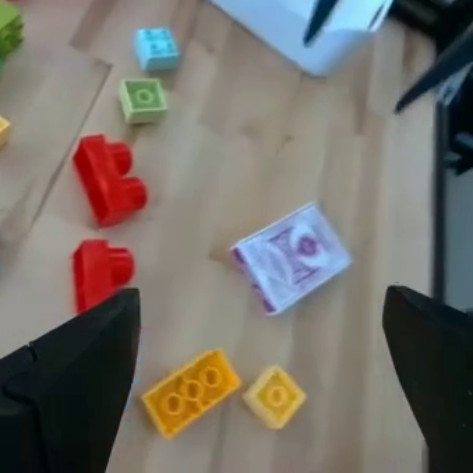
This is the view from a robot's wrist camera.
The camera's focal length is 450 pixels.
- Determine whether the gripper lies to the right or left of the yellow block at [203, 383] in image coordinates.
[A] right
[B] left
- A
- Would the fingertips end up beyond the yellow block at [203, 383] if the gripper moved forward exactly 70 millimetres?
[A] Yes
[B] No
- B
